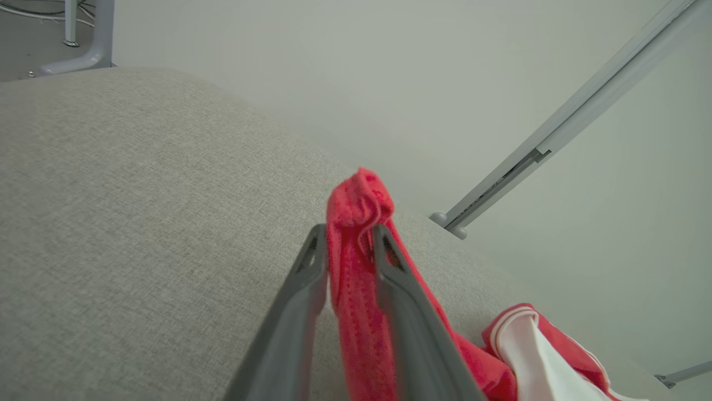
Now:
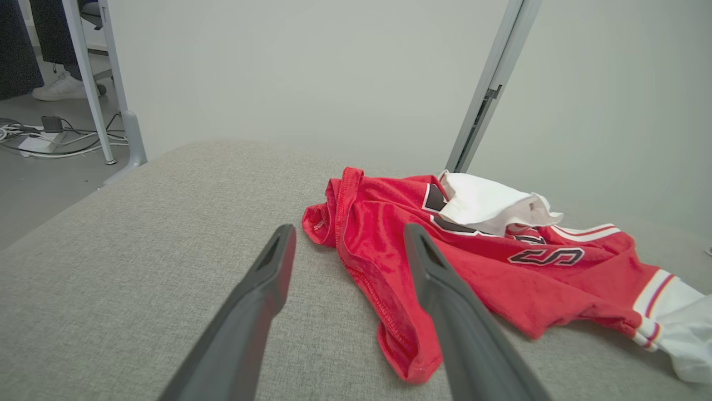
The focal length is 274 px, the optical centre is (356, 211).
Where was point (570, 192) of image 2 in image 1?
[559, 284]
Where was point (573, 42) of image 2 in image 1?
[644, 139]
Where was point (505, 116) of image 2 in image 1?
[537, 184]
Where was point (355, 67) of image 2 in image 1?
[401, 57]
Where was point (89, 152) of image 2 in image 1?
[49, 20]
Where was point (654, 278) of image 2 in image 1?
out of view
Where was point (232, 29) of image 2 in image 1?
out of view
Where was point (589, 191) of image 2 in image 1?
[577, 290]
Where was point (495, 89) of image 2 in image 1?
[542, 152]
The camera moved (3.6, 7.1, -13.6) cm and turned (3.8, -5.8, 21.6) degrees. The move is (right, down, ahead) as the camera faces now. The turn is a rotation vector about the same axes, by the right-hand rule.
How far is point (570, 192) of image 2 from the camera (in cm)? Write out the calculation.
Same point in image 1: (559, 284)
Lens distortion: small
With the camera's turn undone = (559, 284) rotated by (-3.8, 5.8, -21.6) degrees = (626, 217)
Parallax in x = 626 - 570 = 56 px
Pixels from centre = 626 - 356 = 270 px
Depth = (focal length * move right - pixels from centre * move ahead) / parallax = (274 * 3.6 - 270 * (-13.6)) / 56 = (986.4 - (-3672)) / 56 = 4658.4 / 56 = 83.2 cm
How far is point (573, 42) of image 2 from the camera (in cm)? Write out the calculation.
Same point in image 1: (644, 139)
Lens distortion: too large to triangulate
Depth by eye: about 62.7 cm
